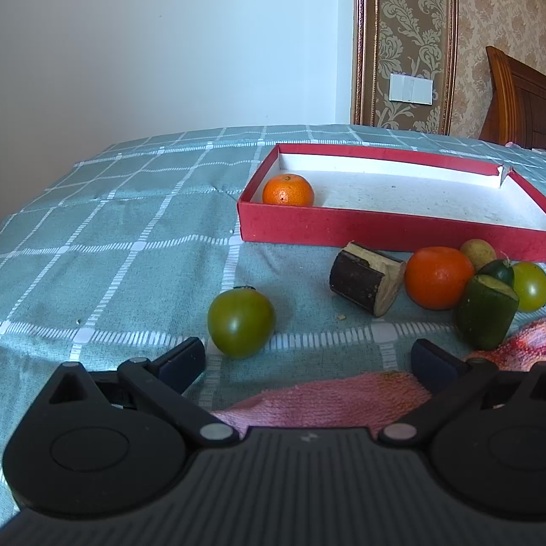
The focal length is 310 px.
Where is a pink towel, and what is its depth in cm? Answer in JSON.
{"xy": [337, 398], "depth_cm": 11.6}
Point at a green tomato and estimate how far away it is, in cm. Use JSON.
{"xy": [241, 322], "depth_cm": 13.8}
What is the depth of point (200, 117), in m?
0.767
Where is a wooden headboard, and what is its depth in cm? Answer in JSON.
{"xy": [526, 105], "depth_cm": 95.2}
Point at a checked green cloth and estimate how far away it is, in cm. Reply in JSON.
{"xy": [107, 251], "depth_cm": 22.8}
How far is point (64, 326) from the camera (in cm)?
15.5
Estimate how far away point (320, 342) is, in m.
0.161
